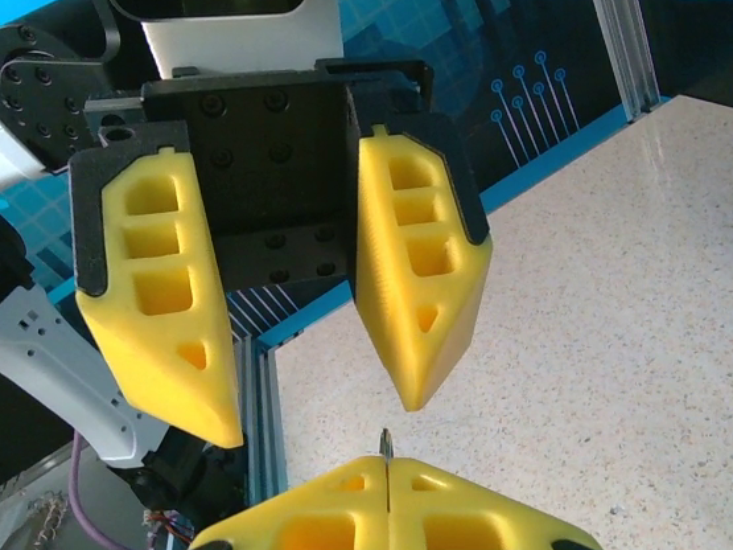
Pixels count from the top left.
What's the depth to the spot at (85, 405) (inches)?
17.8

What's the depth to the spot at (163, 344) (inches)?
3.9

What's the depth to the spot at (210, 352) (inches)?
3.9

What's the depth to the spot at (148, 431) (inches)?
19.6

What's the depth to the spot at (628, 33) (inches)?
28.9

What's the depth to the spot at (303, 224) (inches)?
6.5

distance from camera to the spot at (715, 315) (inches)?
17.7

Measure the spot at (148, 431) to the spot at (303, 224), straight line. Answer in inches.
16.5

